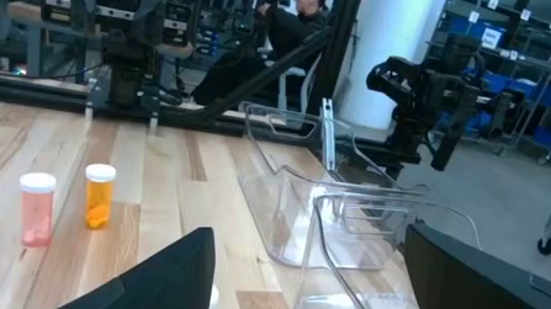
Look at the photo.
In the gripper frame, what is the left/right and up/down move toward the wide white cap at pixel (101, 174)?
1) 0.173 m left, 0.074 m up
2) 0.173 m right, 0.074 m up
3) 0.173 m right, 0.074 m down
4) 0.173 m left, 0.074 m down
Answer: 4)
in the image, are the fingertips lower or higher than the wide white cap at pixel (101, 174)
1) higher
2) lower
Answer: 2)
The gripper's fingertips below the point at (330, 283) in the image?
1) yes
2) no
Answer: 2)
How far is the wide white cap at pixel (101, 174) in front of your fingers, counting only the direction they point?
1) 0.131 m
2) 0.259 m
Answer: 2)
